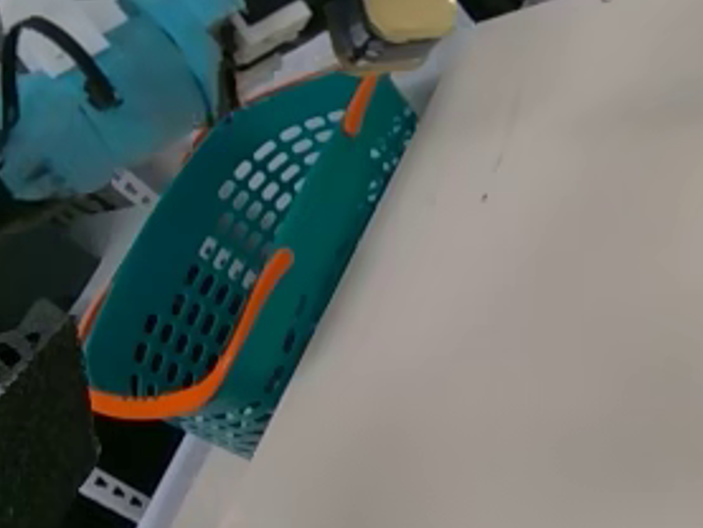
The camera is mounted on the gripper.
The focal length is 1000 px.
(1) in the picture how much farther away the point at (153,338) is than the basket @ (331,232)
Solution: About 15.5cm
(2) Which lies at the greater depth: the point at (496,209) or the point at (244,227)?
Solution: The point at (244,227)
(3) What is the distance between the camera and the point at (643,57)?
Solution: About 73.6cm
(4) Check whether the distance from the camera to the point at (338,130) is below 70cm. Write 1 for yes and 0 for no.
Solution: 0
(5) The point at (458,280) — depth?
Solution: About 72.9cm
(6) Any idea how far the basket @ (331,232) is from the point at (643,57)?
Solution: About 28.8cm
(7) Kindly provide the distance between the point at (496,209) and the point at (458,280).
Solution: About 6.5cm
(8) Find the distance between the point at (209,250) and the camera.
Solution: About 106.4cm
